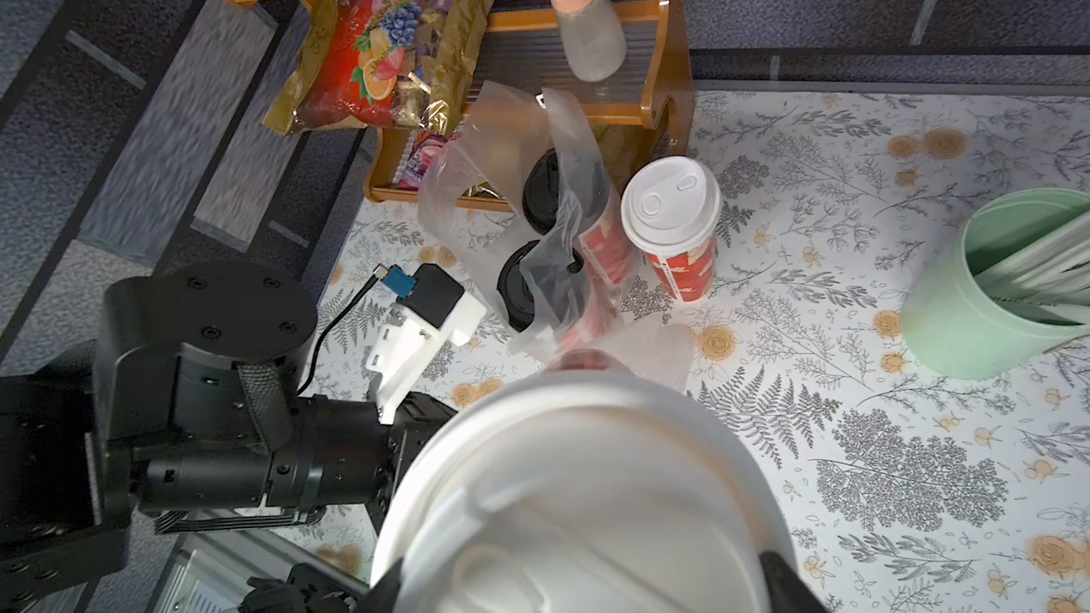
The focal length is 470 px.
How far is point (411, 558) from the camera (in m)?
0.09
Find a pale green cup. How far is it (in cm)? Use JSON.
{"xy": [967, 339], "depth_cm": 39.0}
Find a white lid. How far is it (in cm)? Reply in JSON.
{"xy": [669, 200], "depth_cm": 41.1}
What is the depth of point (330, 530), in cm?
61.5
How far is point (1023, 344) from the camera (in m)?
0.35
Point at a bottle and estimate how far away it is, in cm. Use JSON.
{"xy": [586, 14], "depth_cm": 45.0}
